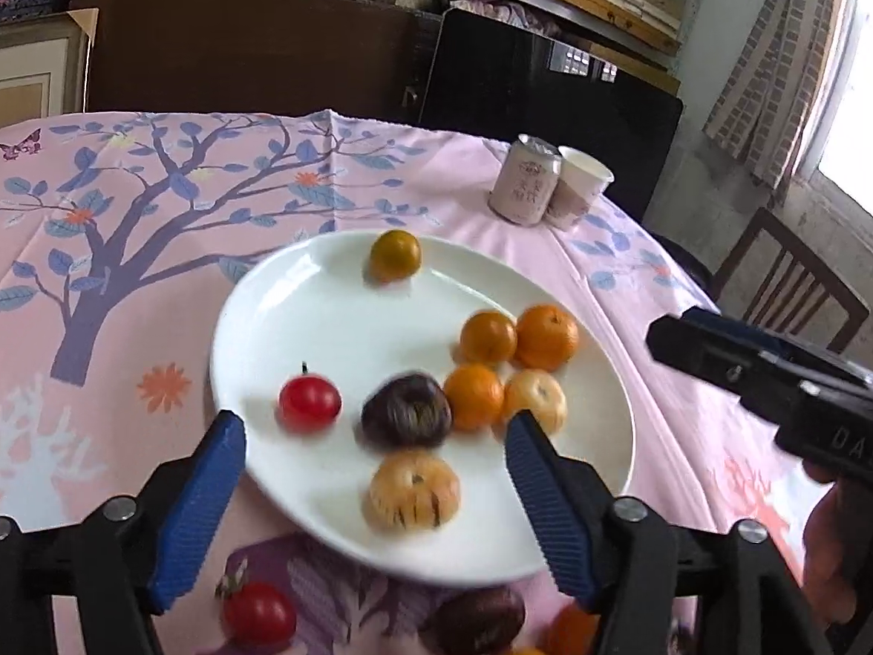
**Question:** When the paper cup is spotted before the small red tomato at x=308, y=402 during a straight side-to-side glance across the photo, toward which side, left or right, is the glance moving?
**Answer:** Left

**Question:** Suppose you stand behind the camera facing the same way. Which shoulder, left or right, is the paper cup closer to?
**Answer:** Right

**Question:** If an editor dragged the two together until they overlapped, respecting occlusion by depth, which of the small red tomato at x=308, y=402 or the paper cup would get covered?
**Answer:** The paper cup

